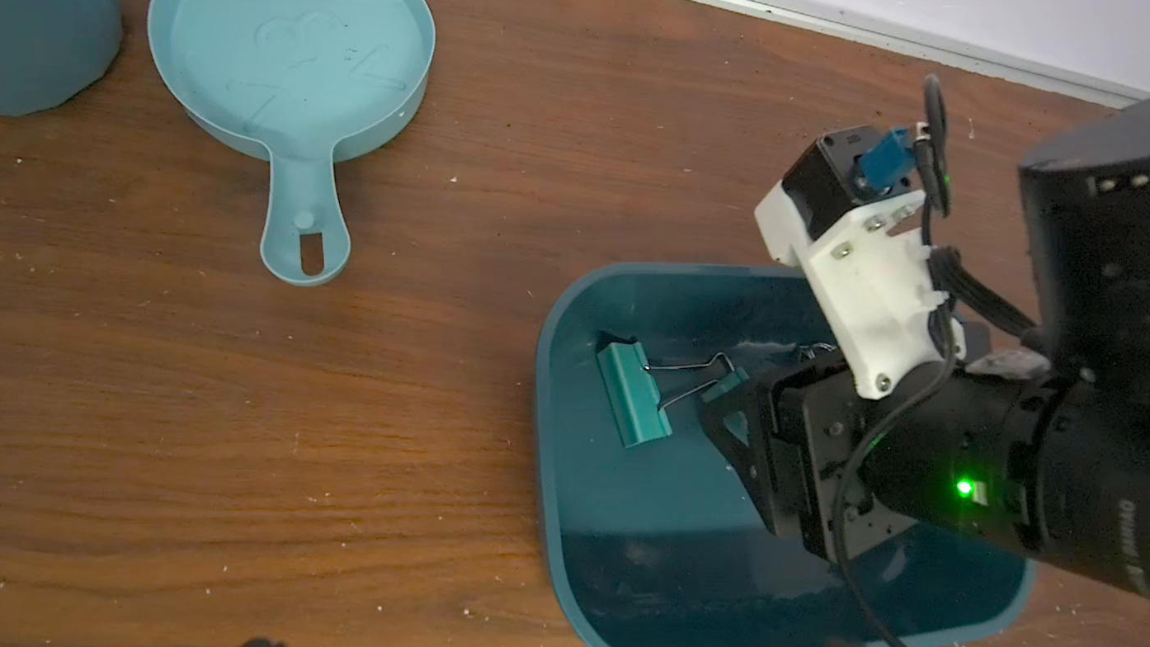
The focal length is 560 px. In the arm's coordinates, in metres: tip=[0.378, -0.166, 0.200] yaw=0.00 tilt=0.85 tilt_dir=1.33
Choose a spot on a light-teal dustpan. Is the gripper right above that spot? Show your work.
Light-teal dustpan: pixel (290, 56)
Where the gripper would land: (442, 582)
Offset right in the picture ≈ -0.104 m
Offset up in the picture ≈ 0.259 m
Picture right, in the arm's axes = (cos(yaw), sin(yaw)) = (cos(0.00), sin(0.00)) = (1.000, 0.000)
Picture up, in the arm's axes = (-sin(yaw), cos(yaw)) = (0.000, 1.000)
Move = offset right * picture right + offset up * picture up = -0.104 * (1.000, 0.000) + 0.259 * (0.000, 1.000) = (-0.104, 0.259) m
Goal = tip + move = (0.378, -0.166) + (-0.104, 0.259) = (0.274, 0.093) m
Length of the move = sqrt((-0.104)^2 + 0.259^2) = 0.279 m
Lined up (within 0.02 m)? 0.279 >= 0.02, so no
